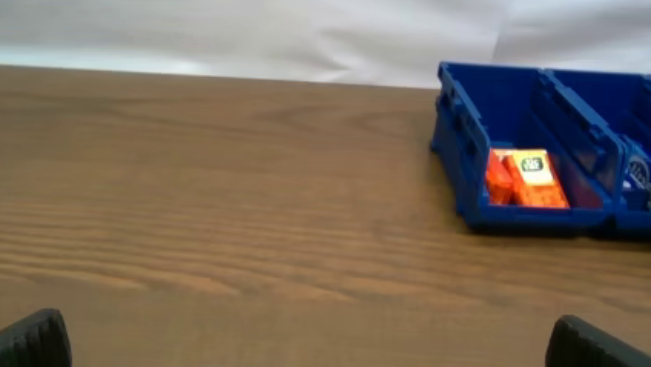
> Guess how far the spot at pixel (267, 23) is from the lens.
572 millimeters.
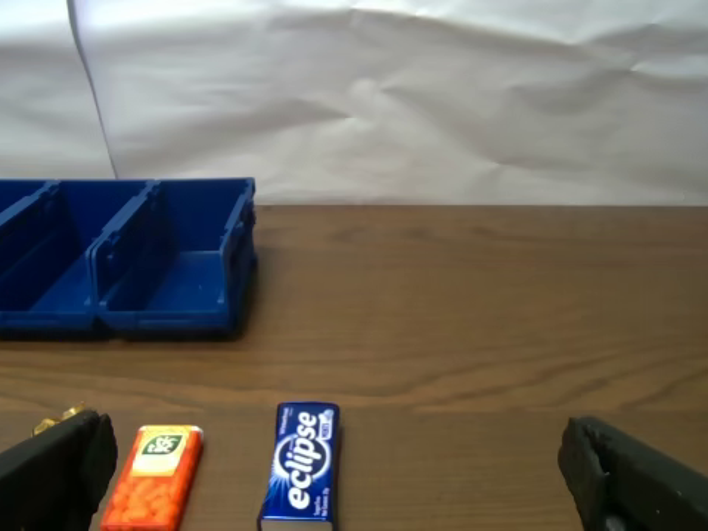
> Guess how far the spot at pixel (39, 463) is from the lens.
74 millimeters.
